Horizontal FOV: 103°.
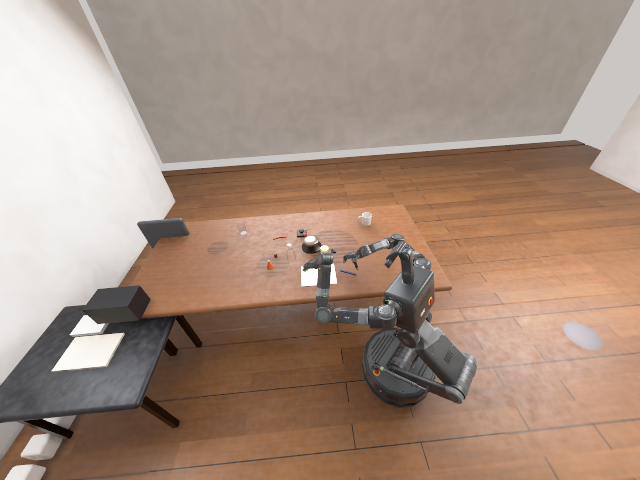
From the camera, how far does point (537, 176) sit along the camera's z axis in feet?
14.340

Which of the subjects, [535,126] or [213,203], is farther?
[535,126]

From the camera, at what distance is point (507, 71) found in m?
4.922

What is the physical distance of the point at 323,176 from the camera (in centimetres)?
474.0

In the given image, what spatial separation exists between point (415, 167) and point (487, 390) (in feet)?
12.804

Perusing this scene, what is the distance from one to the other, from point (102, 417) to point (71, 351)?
0.679 meters

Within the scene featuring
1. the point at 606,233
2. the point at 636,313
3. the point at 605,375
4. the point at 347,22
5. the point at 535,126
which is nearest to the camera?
the point at 605,375

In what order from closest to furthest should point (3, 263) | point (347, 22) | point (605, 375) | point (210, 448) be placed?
point (210, 448)
point (3, 263)
point (605, 375)
point (347, 22)

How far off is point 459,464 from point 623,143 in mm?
5413

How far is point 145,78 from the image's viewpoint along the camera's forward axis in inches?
179.35

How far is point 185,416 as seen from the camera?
74.26 inches

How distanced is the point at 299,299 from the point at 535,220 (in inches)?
140.75

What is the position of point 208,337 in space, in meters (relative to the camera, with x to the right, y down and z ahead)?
(-1.037, 0.907, 2.363)

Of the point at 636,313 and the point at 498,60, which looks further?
the point at 498,60

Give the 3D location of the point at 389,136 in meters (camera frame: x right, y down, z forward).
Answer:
(1.521, -2.265, 5.557)

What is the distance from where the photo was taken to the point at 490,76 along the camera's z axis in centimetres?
495.5

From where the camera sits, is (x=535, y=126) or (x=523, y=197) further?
(x=535, y=126)

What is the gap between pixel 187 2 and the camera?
13.027 feet

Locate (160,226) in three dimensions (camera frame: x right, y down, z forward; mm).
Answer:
(-1436, -122, 2286)

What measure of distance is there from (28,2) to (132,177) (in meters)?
1.655

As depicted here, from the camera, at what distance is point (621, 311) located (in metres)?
2.371

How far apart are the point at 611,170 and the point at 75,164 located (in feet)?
24.252

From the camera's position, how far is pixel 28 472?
5.192 feet
